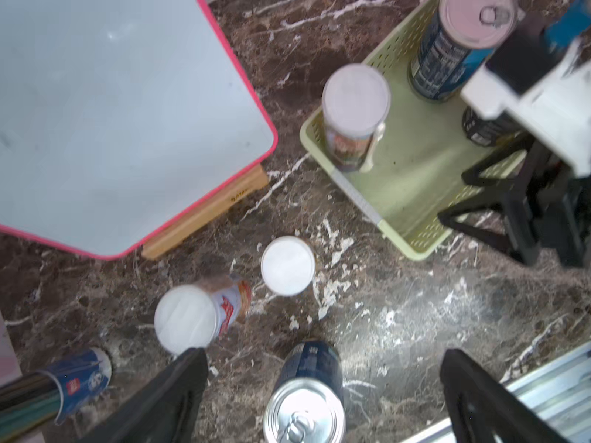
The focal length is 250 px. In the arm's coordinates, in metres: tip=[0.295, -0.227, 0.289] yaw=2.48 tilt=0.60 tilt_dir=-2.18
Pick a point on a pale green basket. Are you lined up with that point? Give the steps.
Pale green basket: pixel (413, 183)
Going straight down, the gripper lands at: (330, 281)
Gap right in the picture ≈ 0.127 m
Gap up in the picture ≈ 0.136 m
Picture right, in the arm's axes = (cos(yaw), sin(yaw)) = (cos(2.48), sin(2.48)) = (-0.789, 0.614)
Picture up, in the arm's axes = (-sin(yaw), cos(yaw)) = (-0.614, -0.789)
Move = gap right × picture right + gap up × picture up = 0.127 × (-0.789, 0.614) + 0.136 × (-0.614, -0.789) = (-0.184, -0.029) m
New position = tip + move = (0.295, -0.227) + (-0.184, -0.029) = (0.111, -0.256) m
Distance to move = √((-0.184)² + (-0.029)²) = 0.186 m
Lined up (within 0.02 m)? 0.186 ≥ 0.02, so no
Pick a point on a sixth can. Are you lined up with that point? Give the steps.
Sixth can: pixel (305, 416)
Going straight down, the gripper lands at: (330, 281)
Gap right in the picture ≈ -0.026 m
Gap up in the picture ≈ -0.116 m
Picture right, in the arm's axes = (cos(yaw), sin(yaw)) = (cos(2.48), sin(2.48)) = (-0.789, 0.614)
Picture up, in the arm's axes = (-sin(yaw), cos(yaw)) = (-0.614, -0.789)
Move = gap right × picture right + gap up × picture up = -0.026 × (-0.789, 0.614) + (-0.116) × (-0.614, -0.789) = (0.092, 0.076) m
New position = tip + move = (0.295, -0.227) + (0.092, 0.076) = (0.387, -0.151) m
Distance to move = √(0.092² + 0.076²) = 0.119 m
Lined up (within 0.02 m)? 0.119 ≥ 0.02, so no
